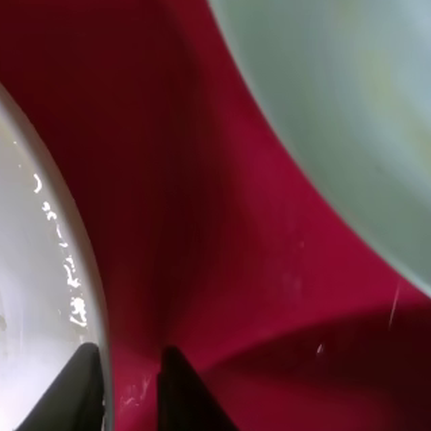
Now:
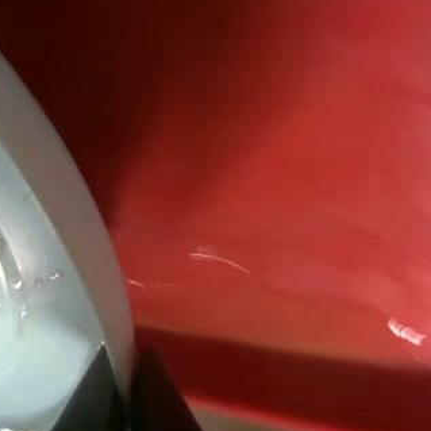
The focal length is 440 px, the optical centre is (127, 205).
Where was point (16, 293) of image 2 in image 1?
out of view
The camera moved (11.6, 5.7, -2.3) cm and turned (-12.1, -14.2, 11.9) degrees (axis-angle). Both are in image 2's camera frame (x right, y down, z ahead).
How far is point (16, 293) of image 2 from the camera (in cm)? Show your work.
Same point in image 1: out of view, so can't triangulate
Depth by eye: about 12.0 cm
